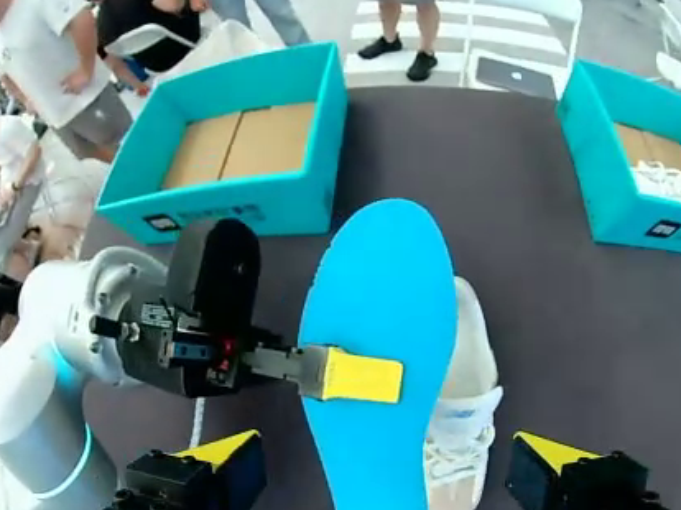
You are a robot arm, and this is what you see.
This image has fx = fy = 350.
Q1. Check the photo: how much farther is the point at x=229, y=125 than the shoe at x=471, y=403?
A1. about 41.2 centimetres

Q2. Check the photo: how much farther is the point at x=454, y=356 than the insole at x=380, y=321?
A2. about 16.3 centimetres

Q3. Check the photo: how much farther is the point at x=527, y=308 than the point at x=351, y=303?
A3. about 22.2 centimetres

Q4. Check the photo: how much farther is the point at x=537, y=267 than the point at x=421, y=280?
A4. about 24.7 centimetres

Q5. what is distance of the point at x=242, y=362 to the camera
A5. about 17.4 centimetres

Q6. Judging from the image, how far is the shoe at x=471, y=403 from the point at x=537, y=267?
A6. about 28.5 centimetres

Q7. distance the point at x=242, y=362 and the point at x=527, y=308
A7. about 38.8 centimetres

